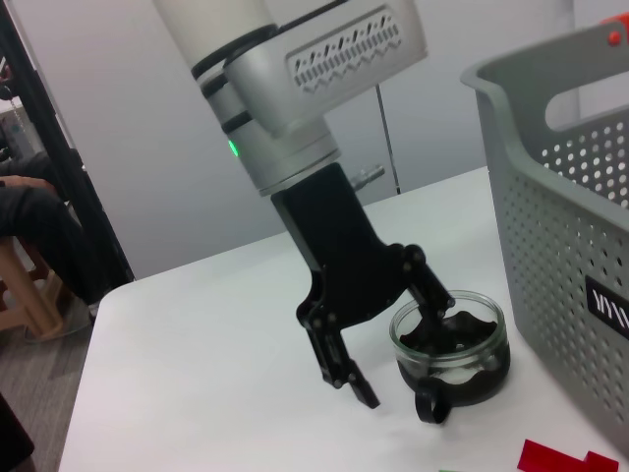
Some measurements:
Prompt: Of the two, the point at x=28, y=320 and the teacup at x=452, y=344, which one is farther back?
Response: The point at x=28, y=320.

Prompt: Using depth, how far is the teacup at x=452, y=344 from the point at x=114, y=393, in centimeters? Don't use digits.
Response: Twenty-nine centimetres.

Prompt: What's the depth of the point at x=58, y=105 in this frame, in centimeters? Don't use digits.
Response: Seventy-four centimetres.

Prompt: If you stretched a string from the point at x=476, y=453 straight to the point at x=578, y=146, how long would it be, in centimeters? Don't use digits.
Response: Twenty-two centimetres.

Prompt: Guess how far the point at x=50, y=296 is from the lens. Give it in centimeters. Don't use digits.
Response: Two hundred thirty centimetres.

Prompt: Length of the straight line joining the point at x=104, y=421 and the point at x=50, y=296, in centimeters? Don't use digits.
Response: Two hundred two centimetres.

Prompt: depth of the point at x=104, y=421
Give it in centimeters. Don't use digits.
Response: Forty-seven centimetres.

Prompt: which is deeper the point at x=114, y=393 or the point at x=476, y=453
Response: The point at x=114, y=393.

